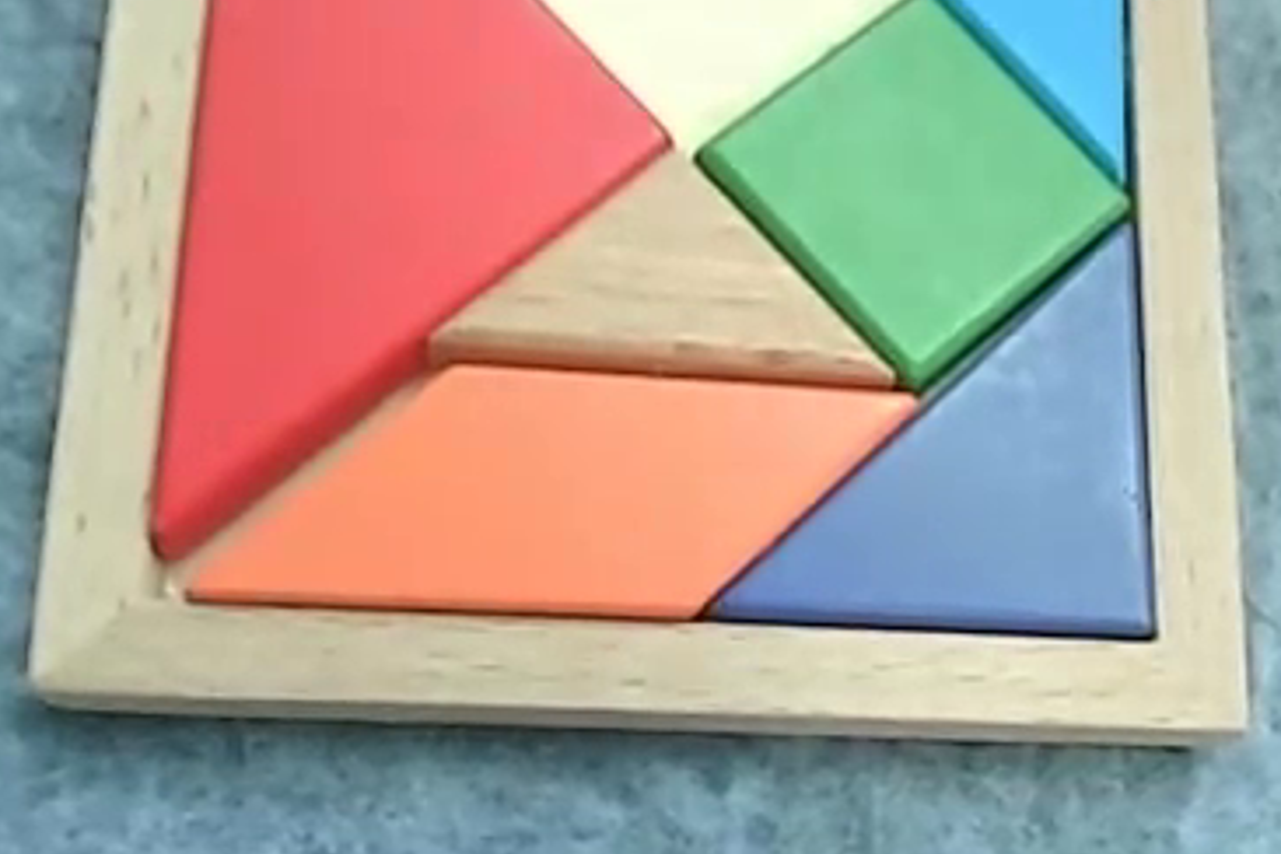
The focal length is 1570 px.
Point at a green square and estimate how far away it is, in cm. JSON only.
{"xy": [918, 180], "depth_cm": 17.8}
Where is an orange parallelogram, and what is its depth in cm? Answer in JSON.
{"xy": [551, 488], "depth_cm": 16.3}
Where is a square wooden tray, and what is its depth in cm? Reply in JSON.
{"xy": [638, 673], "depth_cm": 16.1}
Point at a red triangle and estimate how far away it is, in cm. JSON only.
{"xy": [344, 152], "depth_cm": 16.8}
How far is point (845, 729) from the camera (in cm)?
16.9
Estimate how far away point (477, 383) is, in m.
0.165
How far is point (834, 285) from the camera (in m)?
0.173
